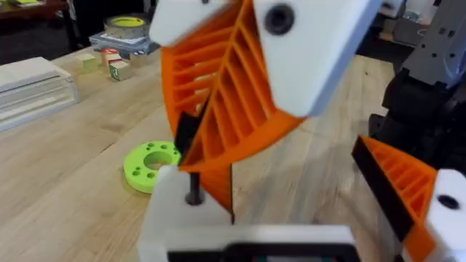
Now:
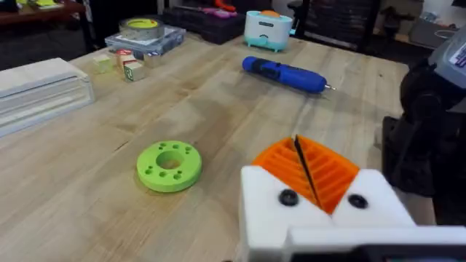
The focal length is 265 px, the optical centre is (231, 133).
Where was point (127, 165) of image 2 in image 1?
[114, 166]
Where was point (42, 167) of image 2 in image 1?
[24, 170]
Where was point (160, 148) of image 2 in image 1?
[148, 148]
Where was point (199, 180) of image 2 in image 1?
hidden
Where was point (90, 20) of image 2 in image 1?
[74, 18]
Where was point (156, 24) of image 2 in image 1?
[141, 22]
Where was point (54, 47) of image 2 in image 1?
[37, 46]
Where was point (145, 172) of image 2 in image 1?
[133, 173]
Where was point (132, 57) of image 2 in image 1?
[118, 56]
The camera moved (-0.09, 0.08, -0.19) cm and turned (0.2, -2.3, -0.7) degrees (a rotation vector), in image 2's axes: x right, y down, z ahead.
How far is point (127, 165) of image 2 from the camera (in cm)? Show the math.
Match in image 1: (114, 166)
Lens distortion: small
With the camera's turn undone = (114, 166) rotated by (-0.2, 2.3, 0.7) degrees = (126, 165)
Disparity in x = 126 − 127 = -1 px, too small to triangulate
Depth ≈ 38.1 cm
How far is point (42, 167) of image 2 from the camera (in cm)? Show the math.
Match in image 1: (24, 170)
Lens distortion: small
With the camera's turn undone = (24, 170) rotated by (-0.2, 2.3, 0.7) degrees = (40, 167)
Disparity in x = 40 − 42 = -2 px, too small to triangulate
Depth ≈ 36.5 cm
